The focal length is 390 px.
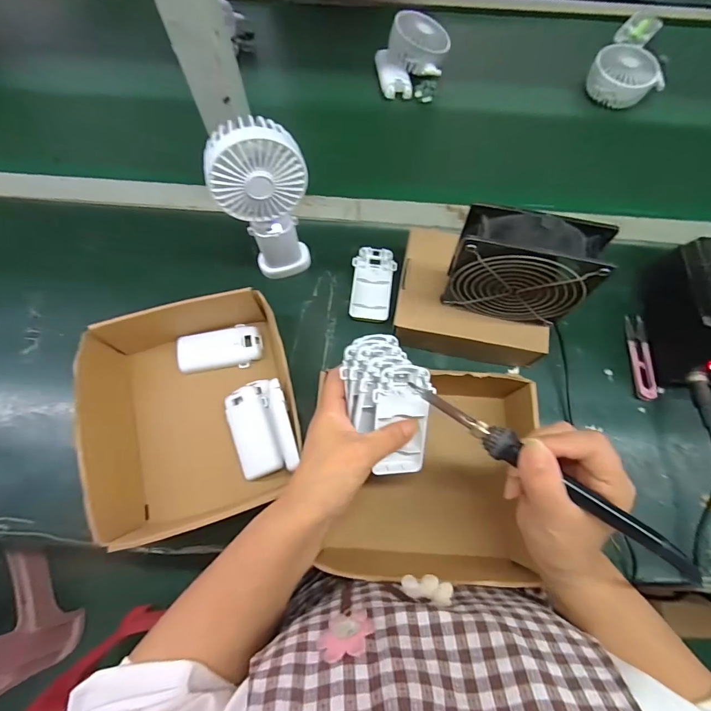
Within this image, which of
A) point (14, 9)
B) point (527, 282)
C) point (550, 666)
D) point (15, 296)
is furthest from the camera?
point (14, 9)

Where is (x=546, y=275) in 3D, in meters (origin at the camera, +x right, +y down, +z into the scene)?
(0.164, -0.069, 0.336)

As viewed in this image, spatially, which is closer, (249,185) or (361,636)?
(361,636)

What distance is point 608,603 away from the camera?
0.984ft

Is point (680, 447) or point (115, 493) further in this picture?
point (680, 447)

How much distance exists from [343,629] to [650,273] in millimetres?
526

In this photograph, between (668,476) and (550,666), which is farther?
(668,476)

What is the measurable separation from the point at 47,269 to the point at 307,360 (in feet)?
1.210

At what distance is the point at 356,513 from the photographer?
16.35 inches

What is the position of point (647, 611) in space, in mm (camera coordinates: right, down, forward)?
(234, 205, 313)

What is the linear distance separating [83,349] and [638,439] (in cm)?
59.0

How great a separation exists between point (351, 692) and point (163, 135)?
2.657 ft

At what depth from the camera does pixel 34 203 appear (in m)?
0.524

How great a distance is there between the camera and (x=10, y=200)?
0.515 metres

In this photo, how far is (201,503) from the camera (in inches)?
17.16

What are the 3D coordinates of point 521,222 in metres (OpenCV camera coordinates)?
(0.137, -0.109, 0.321)

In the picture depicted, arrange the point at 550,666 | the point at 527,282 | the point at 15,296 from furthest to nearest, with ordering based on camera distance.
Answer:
the point at 15,296
the point at 527,282
the point at 550,666

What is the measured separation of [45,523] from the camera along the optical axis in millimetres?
415

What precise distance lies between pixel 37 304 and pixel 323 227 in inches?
14.43

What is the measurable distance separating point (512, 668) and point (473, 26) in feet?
2.847

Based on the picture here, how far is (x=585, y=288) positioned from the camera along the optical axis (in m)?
0.332

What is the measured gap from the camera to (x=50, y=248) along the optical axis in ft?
1.704

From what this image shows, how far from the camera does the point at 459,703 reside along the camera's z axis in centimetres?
23.6
